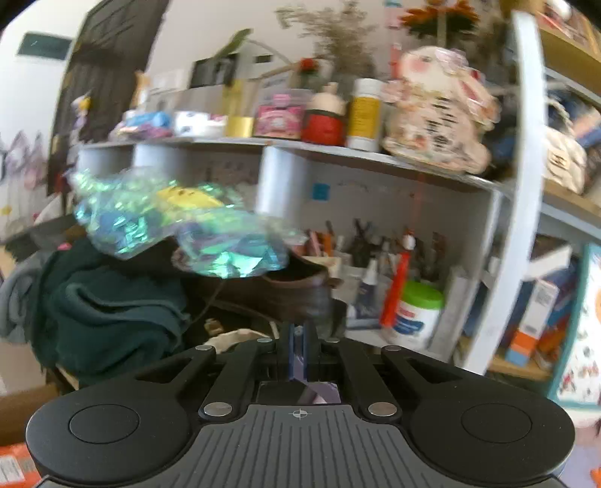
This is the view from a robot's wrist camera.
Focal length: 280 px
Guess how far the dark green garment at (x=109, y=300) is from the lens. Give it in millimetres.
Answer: Approx. 228 mm
